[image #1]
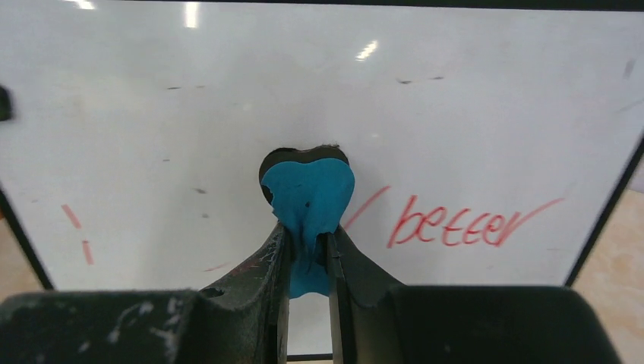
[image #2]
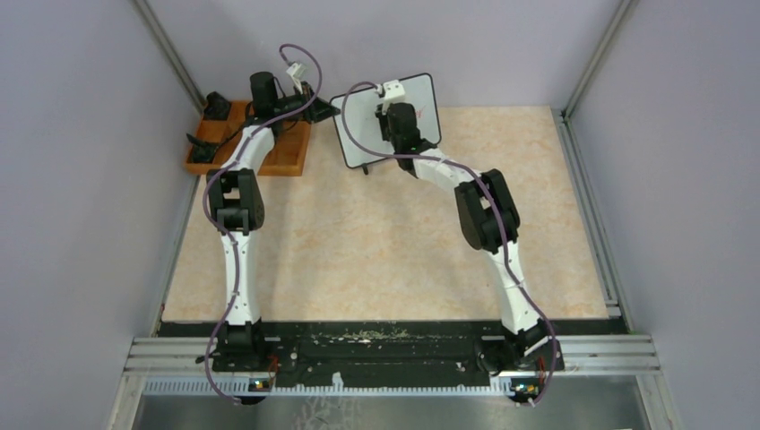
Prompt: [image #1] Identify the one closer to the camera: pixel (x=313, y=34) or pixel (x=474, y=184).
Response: pixel (x=313, y=34)

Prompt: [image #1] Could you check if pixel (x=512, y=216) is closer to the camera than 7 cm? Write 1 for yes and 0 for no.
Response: 0

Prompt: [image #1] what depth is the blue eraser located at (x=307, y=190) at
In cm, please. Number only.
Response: 12.1

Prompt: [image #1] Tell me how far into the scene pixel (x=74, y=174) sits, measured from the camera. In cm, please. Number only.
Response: 13.8

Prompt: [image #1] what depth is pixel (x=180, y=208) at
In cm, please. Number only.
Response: 14.5

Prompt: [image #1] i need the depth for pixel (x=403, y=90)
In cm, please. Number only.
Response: 13.0

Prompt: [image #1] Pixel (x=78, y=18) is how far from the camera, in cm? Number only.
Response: 10.8

